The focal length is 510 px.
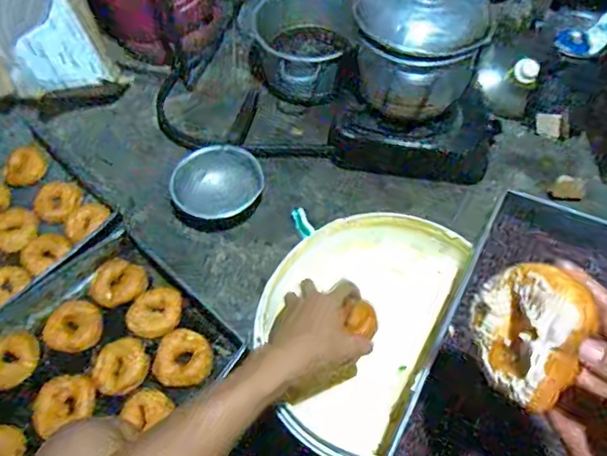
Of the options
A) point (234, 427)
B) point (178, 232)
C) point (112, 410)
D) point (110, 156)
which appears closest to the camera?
point (234, 427)

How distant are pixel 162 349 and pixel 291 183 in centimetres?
44.4

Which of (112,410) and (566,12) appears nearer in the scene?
(112,410)

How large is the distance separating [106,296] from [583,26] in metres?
1.289

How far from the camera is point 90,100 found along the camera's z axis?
1273mm

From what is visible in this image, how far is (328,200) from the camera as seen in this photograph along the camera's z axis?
3.581ft

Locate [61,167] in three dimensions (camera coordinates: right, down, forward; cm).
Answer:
(-53.2, -13.3, 111.6)

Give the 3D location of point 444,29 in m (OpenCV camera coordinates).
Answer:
(0.265, -0.373, 0.951)

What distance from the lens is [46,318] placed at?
0.891 meters

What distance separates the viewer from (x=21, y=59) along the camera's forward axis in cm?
117.5

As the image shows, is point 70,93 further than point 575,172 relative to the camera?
Yes

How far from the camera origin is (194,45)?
132.9 cm

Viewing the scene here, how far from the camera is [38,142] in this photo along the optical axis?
1138 millimetres

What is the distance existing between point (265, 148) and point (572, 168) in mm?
695

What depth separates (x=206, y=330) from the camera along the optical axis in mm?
899

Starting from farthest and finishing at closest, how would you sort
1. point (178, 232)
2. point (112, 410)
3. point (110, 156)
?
point (110, 156) > point (178, 232) > point (112, 410)

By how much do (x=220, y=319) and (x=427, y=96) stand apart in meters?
0.585

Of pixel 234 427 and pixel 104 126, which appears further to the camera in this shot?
pixel 104 126

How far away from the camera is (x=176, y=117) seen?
129.7 cm

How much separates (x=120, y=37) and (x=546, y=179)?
106.3cm

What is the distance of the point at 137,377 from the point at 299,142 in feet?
2.001

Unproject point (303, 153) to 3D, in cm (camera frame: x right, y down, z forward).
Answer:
(-0.1, -16.9, 115.3)

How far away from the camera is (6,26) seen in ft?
3.690
